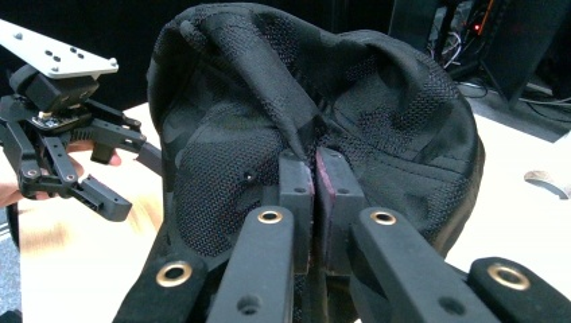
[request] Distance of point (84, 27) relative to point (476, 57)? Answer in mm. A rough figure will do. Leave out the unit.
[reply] 1850
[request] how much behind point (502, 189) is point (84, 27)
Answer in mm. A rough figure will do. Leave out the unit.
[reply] 366
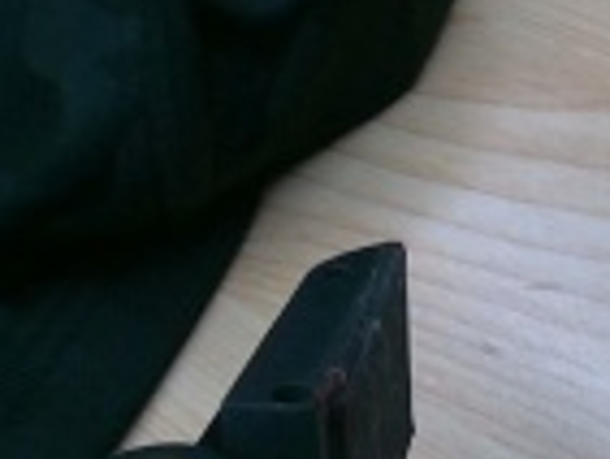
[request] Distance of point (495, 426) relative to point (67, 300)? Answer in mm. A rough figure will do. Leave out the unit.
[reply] 86
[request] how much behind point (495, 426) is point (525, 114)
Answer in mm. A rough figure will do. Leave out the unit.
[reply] 39
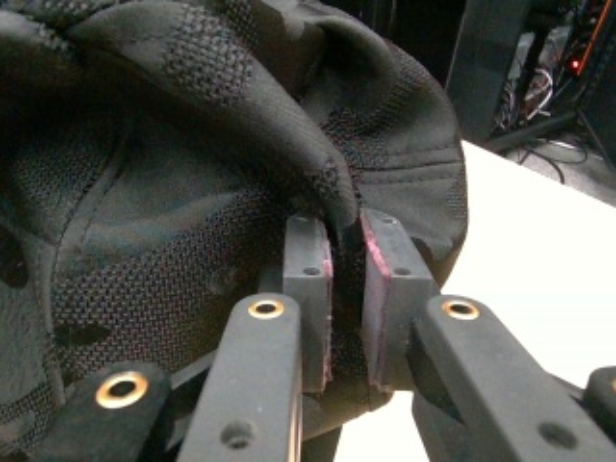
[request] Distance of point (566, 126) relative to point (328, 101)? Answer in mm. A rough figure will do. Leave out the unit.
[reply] 1835
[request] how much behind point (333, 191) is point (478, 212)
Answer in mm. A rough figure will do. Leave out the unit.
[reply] 318
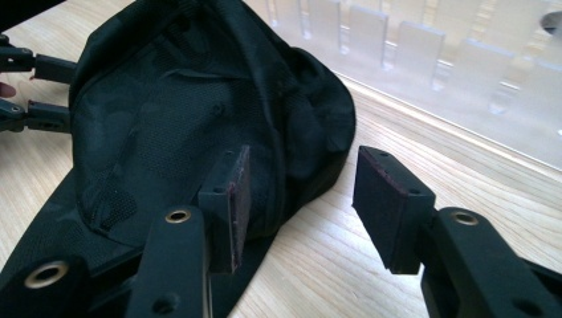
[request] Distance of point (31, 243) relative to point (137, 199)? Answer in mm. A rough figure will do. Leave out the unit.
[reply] 96
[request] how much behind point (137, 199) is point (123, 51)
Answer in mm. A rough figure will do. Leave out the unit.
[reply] 43
